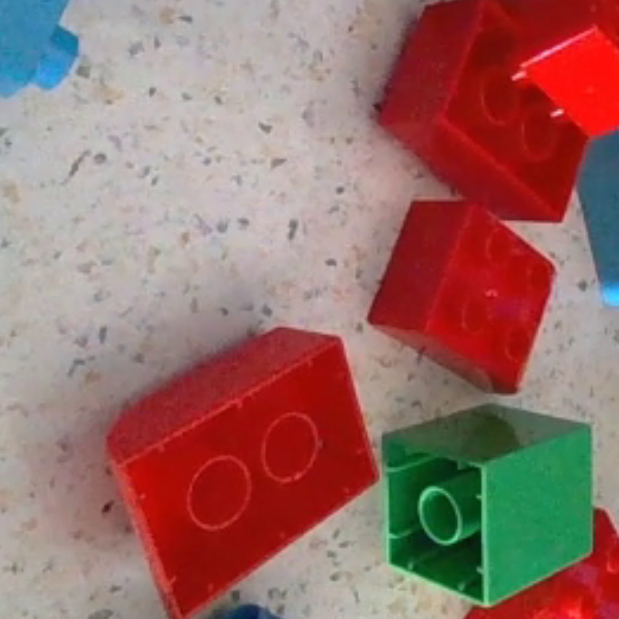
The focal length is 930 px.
In the wrist camera's frame, what's the left/right, up/down and forward/back translation from the red two-stud brick at [466, 285] to the green brick at [487, 482]? Roughly is fine.
right by 0 centimetres, then down by 4 centimetres, then back by 1 centimetre
is a 2.3 centimetres opening between the fingers wide enough for the green brick at [487, 482]? (yes/no)
no
